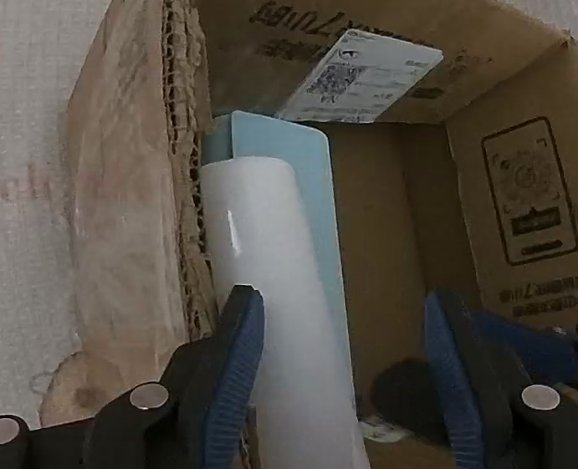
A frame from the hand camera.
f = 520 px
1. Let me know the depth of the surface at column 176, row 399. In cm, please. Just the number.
8.7
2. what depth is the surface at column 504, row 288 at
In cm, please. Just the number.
37.6
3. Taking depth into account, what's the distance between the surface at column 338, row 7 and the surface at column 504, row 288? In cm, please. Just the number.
26.1
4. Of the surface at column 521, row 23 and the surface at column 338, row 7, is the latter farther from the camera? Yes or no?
No.
